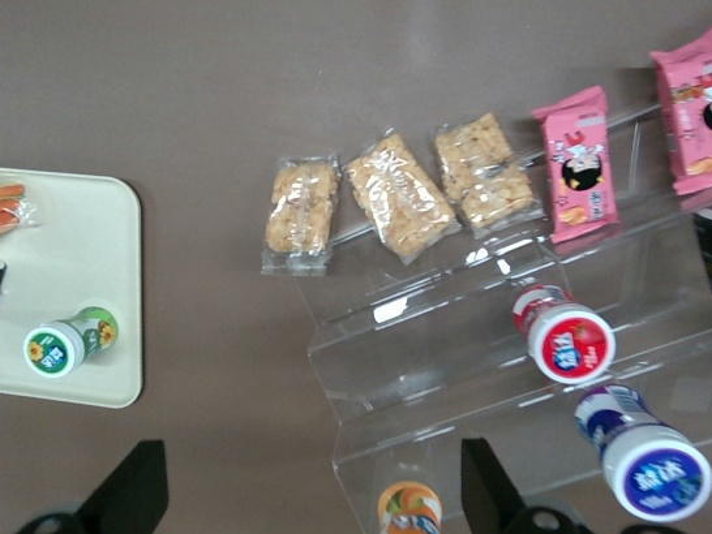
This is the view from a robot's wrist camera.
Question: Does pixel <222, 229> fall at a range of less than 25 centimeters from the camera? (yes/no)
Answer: no

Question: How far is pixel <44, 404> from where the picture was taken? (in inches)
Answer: 23.6 inches

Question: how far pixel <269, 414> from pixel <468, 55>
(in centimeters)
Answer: 43.5 centimeters

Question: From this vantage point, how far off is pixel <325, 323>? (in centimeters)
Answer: 54.5 centimeters

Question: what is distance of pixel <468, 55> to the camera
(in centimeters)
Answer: 47.8 centimeters

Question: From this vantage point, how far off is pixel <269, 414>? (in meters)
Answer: 0.572 meters

